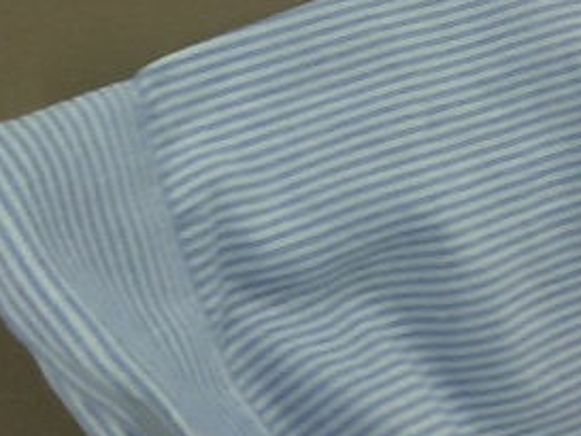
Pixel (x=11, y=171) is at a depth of 161 mm.
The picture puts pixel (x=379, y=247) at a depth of 187 mm.
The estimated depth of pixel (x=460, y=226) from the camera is 192 mm.
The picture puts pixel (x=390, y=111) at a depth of 190 mm.
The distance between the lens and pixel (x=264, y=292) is 179 mm.
